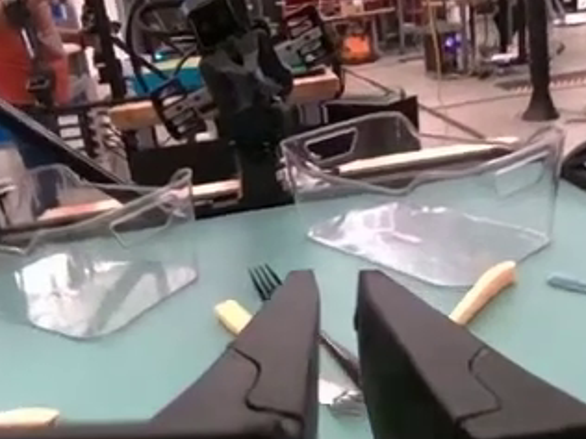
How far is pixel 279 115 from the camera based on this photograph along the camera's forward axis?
71.9cm

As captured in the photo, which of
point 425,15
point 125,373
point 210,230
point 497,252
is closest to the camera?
point 125,373

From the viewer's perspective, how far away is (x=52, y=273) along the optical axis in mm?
645

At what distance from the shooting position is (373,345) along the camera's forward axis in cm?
9.7

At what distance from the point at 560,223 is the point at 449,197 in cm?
14.0

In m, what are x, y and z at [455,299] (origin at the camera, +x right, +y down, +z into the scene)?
(0.131, 0.064, 0.493)

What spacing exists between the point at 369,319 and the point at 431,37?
16.804 feet

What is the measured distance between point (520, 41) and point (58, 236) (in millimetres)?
4879

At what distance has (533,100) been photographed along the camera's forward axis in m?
4.091

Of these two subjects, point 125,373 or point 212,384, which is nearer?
point 212,384

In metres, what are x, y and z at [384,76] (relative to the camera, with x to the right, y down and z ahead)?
(0.750, -1.173, 4.947)

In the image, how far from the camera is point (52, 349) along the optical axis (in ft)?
1.665

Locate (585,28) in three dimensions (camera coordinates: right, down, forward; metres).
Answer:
(2.327, -1.524, 4.796)

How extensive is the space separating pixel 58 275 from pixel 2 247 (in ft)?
0.392

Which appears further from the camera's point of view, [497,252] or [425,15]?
[425,15]

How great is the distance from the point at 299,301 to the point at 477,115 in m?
4.335

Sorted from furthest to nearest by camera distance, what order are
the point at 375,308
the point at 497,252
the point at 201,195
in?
the point at 201,195 > the point at 497,252 > the point at 375,308

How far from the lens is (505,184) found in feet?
2.364

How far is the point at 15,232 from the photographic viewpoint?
2.409 feet

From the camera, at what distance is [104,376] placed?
455 mm

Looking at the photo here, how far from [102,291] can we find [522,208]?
44.7 centimetres

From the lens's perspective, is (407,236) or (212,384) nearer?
(212,384)

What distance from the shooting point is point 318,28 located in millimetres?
593
